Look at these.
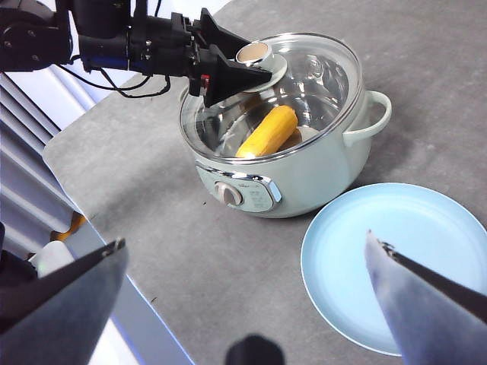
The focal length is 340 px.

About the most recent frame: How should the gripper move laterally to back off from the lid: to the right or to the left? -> left
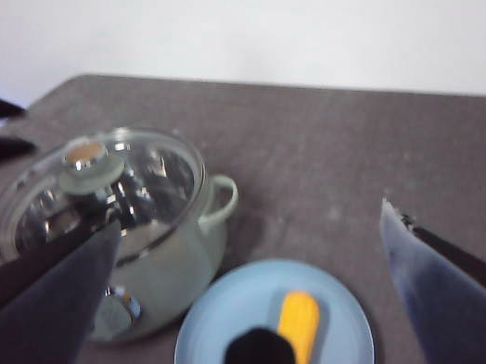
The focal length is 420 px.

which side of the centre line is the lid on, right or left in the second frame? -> left
